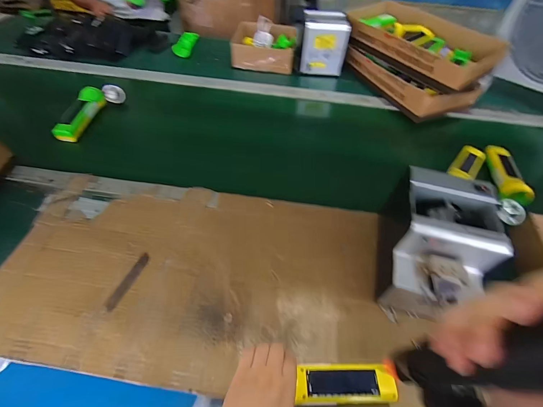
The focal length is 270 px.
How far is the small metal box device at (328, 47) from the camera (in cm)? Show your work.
Endpoints: (324, 10), (324, 76)
Real size ≈ 20.3 cm
Apparent size = 76 − 10 = 66 px
Depth = focal length × real size ÷ apparent size = 270 × 20.3 ÷ 66 = 83.0 cm
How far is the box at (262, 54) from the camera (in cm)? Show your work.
Endpoints: (230, 48), (294, 48)
Real size ≈ 21.3 cm
Apparent size = 294 − 230 = 64 px
Depth = focal length × real size ÷ apparent size = 270 × 21.3 ÷ 64 = 89.9 cm
